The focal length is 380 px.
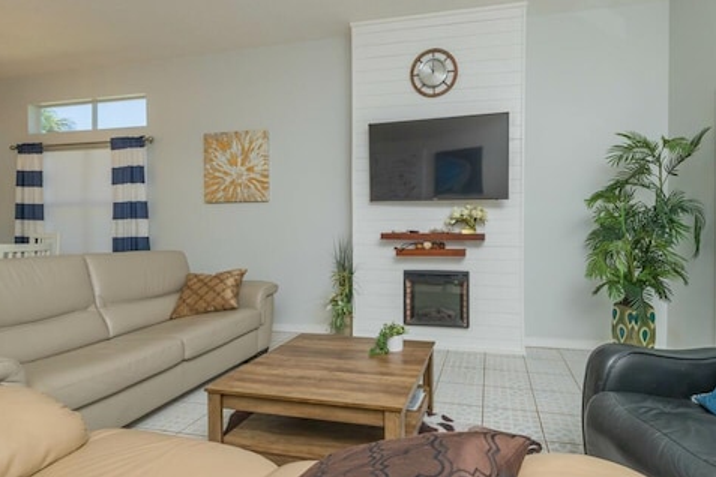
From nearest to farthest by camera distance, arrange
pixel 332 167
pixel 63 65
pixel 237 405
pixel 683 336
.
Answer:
pixel 237 405, pixel 683 336, pixel 332 167, pixel 63 65

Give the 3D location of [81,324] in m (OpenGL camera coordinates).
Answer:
(-1.63, -0.51, -2.53)

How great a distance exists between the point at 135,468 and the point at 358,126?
3000 millimetres

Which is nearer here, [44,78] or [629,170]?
[629,170]

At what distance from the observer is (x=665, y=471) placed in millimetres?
998

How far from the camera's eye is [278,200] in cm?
410

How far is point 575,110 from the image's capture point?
3052 mm

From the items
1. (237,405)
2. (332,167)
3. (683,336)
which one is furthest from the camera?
(332,167)

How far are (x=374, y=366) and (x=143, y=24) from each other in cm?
375

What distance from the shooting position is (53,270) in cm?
257

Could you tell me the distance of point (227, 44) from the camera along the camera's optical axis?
402cm

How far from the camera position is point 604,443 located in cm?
125

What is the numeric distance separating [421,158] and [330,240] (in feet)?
4.27

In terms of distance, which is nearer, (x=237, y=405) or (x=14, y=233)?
(x=237, y=405)

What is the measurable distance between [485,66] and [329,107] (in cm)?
158

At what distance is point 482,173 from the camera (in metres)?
3.06

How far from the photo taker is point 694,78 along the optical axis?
2.45 m

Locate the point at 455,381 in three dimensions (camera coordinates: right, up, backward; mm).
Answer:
(700, -993, -2607)

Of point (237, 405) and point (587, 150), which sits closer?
point (237, 405)

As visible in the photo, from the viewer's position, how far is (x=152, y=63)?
4.50 meters

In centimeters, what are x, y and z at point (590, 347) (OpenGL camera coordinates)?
(205, -95, -310)

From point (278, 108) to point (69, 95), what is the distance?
9.01 feet

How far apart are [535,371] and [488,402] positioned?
0.70m
